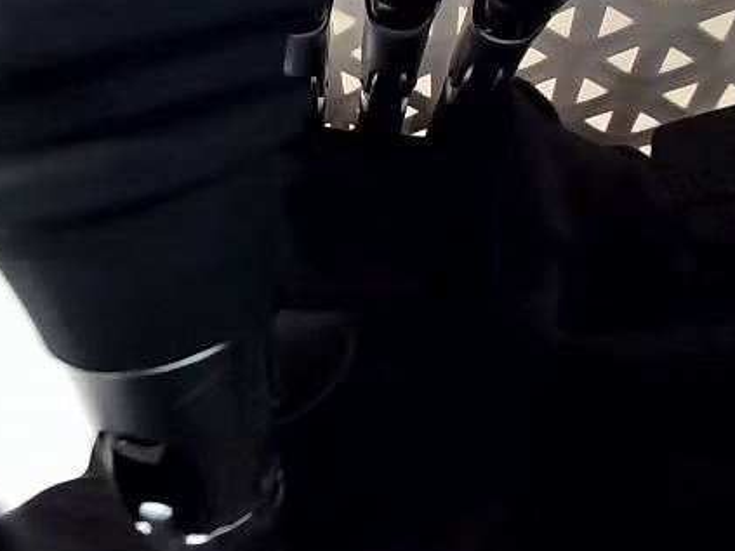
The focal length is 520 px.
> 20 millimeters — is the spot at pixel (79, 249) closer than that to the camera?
no
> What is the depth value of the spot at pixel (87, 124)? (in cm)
4.7
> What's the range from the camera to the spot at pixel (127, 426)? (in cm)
6.6
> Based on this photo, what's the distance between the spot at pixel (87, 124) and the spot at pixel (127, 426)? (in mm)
39
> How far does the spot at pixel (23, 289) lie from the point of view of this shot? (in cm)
5.5
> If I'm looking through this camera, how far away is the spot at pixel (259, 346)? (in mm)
70
